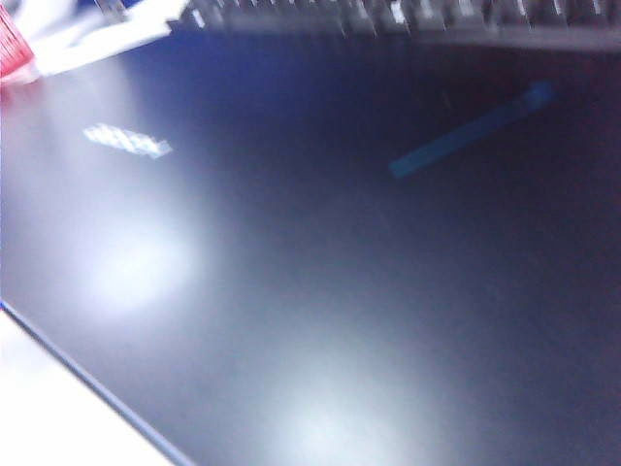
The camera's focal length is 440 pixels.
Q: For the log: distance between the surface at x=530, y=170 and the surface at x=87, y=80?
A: Looks like 38.4 centimetres.
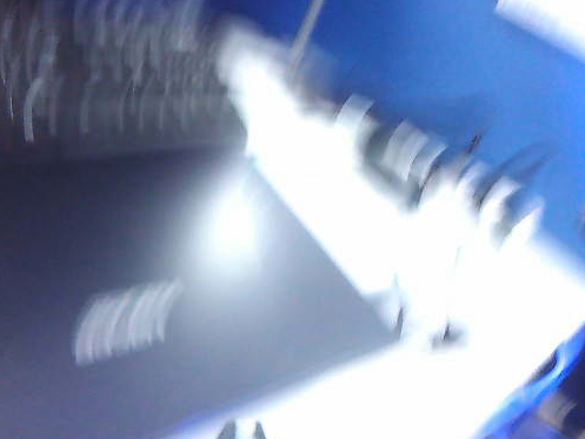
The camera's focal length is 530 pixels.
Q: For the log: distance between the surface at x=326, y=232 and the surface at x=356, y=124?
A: Looks like 20.7 centimetres.
